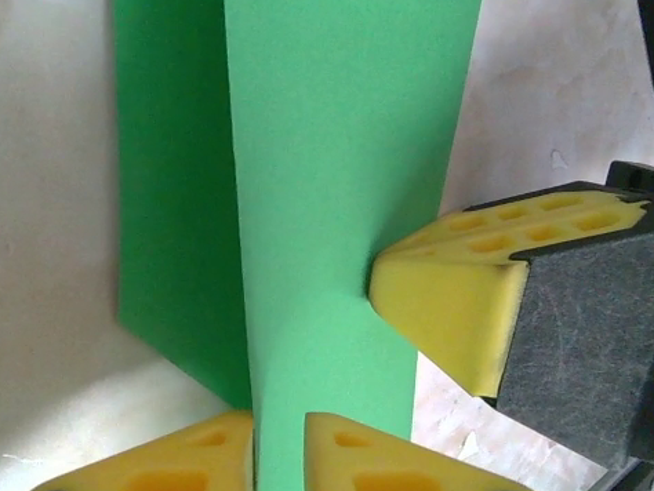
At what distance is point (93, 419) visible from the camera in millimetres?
100

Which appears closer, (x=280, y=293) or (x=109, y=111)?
(x=109, y=111)

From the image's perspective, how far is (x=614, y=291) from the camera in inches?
4.64

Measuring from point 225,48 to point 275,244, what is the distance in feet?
0.139

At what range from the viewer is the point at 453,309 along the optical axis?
0.127 m

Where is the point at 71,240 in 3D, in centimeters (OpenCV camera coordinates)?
(-4.3, -0.1, 8.8)

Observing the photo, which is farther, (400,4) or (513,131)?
(513,131)

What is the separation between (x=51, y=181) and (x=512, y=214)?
0.117 meters

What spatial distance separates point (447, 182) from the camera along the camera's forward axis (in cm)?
16.2

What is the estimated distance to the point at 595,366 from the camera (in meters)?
0.123

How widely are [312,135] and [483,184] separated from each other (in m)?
0.078

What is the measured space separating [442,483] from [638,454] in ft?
0.284

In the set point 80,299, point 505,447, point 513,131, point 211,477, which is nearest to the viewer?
point 211,477

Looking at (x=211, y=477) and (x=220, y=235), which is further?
(x=220, y=235)

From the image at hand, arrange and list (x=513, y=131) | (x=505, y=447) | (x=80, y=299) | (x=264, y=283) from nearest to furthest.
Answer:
(x=80, y=299), (x=264, y=283), (x=513, y=131), (x=505, y=447)

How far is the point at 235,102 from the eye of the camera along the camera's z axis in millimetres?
101

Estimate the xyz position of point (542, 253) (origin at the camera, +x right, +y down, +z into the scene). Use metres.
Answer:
(0.045, 0.002, 0.119)

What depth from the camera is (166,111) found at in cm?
9.1

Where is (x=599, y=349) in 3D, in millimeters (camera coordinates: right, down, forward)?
(58, 22, 122)

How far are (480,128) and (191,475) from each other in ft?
0.434

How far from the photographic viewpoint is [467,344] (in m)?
0.125

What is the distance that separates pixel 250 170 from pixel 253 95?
14mm

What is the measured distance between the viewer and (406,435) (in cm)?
17.7
